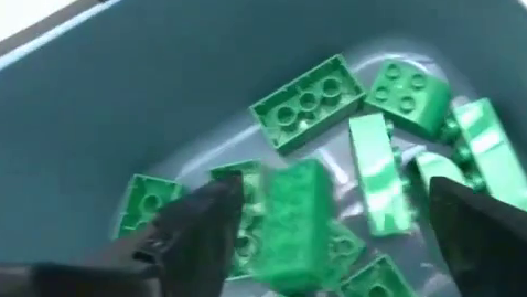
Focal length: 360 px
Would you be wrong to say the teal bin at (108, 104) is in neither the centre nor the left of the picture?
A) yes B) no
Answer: A)
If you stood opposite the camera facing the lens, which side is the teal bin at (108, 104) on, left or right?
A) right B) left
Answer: A)
